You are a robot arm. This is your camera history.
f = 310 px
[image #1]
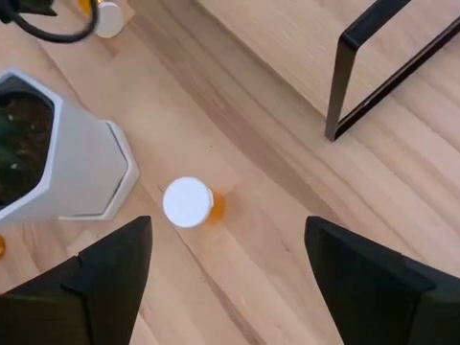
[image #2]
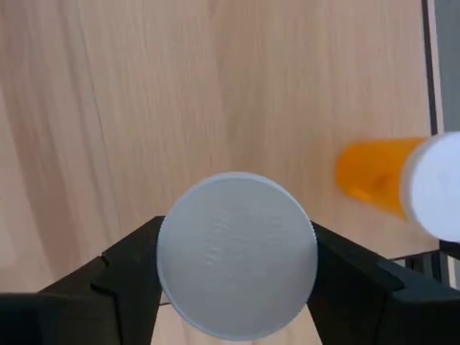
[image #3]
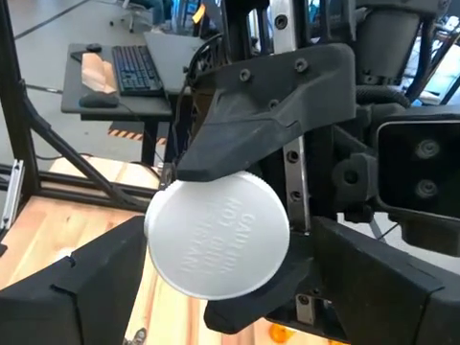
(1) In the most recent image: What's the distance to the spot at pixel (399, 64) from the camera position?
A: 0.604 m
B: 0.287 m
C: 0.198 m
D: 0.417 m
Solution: C
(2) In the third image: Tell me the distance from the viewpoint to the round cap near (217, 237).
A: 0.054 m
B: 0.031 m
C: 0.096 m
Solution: C
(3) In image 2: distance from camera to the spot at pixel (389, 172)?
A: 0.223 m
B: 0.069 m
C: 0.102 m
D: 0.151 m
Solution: D
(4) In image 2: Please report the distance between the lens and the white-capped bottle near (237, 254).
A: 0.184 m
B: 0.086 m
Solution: B
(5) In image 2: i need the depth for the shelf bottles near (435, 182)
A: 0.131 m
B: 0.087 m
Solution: A
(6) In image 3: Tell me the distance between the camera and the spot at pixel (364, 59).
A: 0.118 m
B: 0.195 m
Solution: B
